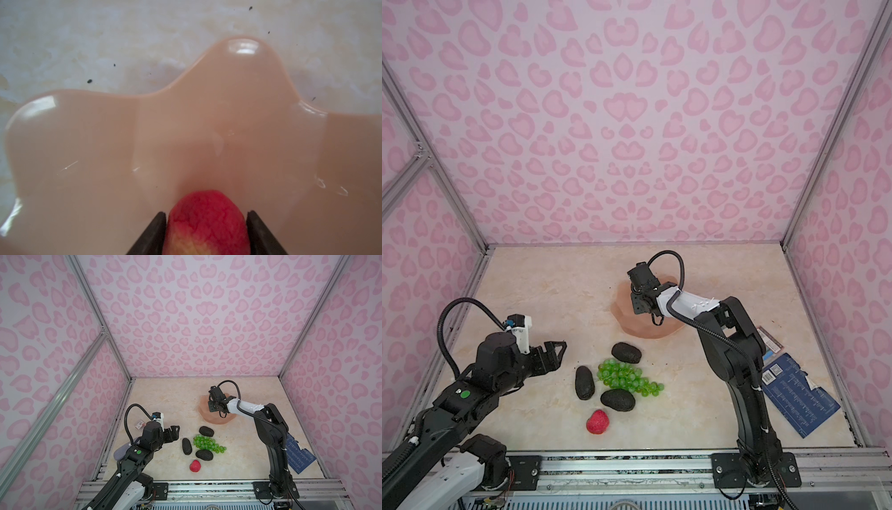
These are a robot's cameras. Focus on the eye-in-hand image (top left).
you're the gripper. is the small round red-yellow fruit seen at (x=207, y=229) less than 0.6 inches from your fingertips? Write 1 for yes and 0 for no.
0
